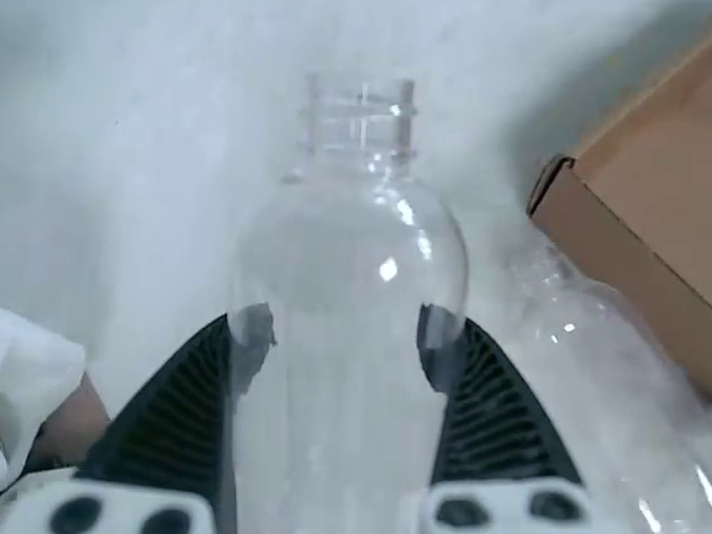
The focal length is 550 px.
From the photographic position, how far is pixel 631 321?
0.714ft

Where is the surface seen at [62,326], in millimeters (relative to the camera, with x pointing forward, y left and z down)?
(233, 123, 25)

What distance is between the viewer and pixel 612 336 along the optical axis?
217mm

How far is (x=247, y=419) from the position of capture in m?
0.12

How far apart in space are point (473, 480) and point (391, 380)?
1.28 inches

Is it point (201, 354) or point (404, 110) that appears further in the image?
point (404, 110)

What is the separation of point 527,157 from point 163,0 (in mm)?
206

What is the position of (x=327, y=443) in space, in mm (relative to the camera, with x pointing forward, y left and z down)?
(113, 6, 36)

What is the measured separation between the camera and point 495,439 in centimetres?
9.4

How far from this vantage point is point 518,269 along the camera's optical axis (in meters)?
0.23

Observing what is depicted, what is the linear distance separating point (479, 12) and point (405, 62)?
1.88 inches

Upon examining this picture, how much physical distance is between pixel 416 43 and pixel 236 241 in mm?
132

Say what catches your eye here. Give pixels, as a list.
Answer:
- clear bottle (349, 244)

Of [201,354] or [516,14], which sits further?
[516,14]

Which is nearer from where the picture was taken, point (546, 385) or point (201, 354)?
point (201, 354)

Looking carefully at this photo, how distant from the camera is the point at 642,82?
0.26m

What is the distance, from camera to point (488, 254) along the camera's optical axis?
232mm

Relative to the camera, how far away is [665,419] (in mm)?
206
